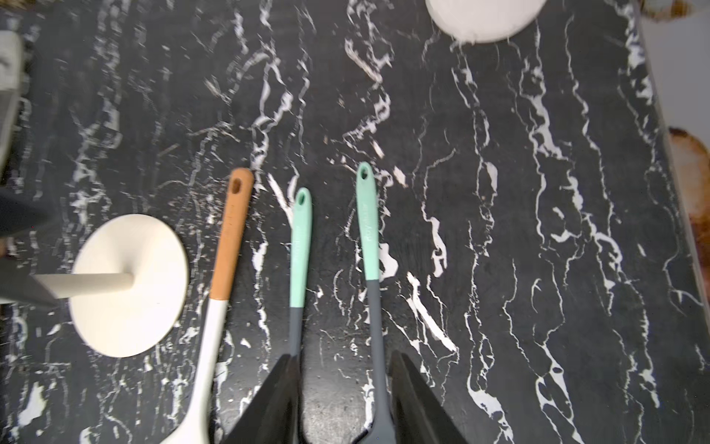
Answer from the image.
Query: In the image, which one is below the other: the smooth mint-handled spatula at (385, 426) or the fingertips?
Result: The smooth mint-handled spatula at (385, 426) appears below the fingertips in the image.
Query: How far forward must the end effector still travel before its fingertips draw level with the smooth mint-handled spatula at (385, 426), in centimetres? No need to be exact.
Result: About 5 cm along the axis.
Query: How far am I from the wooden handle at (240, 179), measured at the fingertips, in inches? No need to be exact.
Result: It's 8 in.
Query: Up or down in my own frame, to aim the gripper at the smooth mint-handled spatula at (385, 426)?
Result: Shift down.
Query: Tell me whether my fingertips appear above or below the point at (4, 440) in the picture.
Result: The fingertips appear above the point at (4, 440) in the picture.
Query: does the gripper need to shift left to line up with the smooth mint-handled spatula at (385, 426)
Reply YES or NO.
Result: NO
